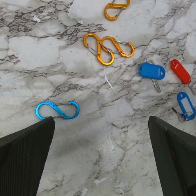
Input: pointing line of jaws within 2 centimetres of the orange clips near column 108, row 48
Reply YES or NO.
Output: YES
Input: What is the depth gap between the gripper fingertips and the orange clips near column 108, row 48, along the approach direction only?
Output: Approximately 11.4 centimetres
